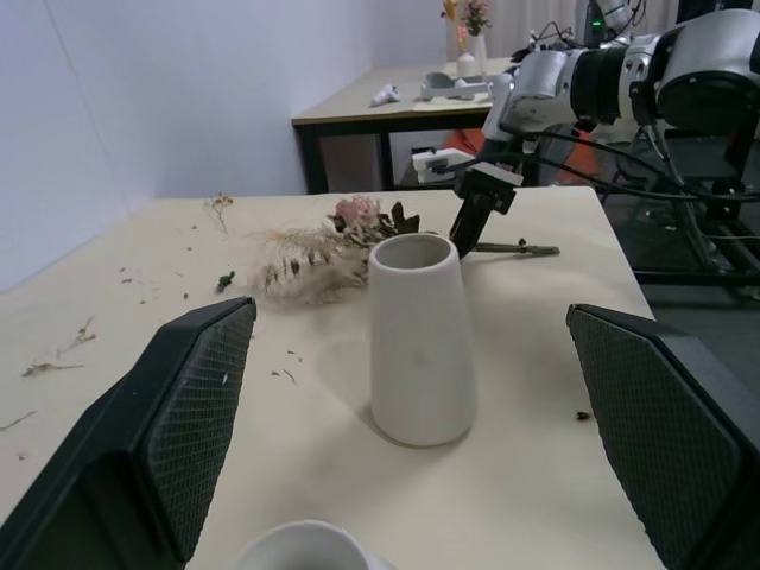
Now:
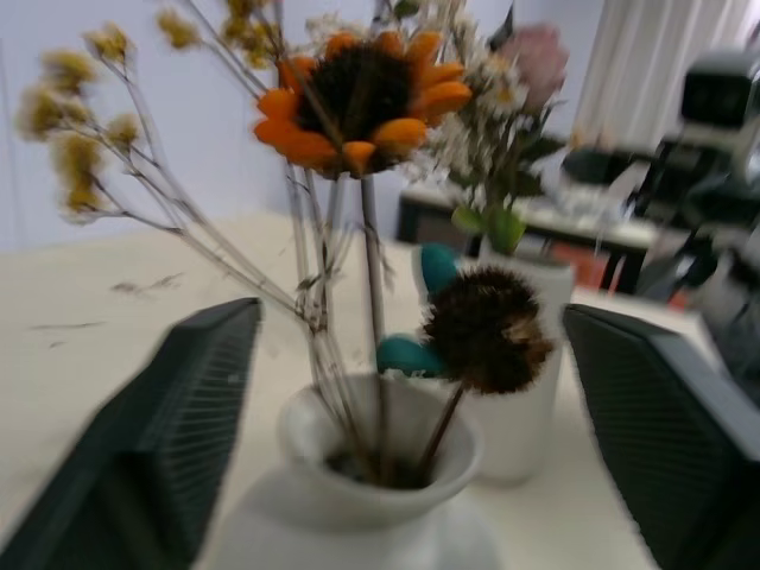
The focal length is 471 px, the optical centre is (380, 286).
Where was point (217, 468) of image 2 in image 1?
on the gripper
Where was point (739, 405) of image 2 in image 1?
on the gripper
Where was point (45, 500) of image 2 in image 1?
on the gripper
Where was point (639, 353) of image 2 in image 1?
on the gripper
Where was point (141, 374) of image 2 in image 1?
on the gripper
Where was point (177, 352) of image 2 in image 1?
on the gripper
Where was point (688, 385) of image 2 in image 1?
on the gripper
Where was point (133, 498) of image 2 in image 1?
on the gripper
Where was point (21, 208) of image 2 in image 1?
out of view
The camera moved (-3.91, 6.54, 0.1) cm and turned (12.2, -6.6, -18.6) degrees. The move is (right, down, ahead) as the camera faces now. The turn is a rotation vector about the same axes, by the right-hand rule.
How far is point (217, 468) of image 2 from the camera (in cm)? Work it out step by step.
Match in image 1: it moves with the camera, so can't triangulate
Depth ≈ 7.5 cm
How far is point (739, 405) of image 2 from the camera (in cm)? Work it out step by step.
Match in image 1: it moves with the camera, so can't triangulate
Depth ≈ 6.2 cm
